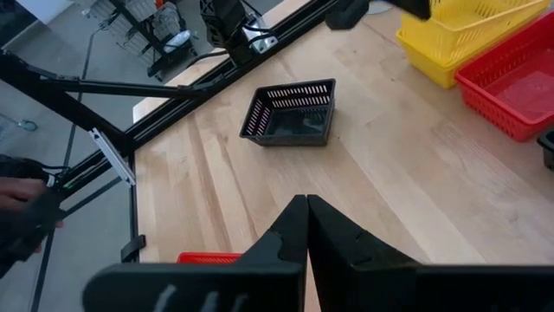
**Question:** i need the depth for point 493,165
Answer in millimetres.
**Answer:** About 341 mm.

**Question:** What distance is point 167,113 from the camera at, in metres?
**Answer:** About 0.688 m.

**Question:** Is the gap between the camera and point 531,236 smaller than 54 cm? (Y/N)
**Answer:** Y.

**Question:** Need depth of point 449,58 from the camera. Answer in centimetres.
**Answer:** About 36.7 cm.

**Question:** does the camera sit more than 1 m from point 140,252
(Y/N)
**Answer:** N.

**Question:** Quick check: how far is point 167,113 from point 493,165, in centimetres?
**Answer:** About 64.8 cm.

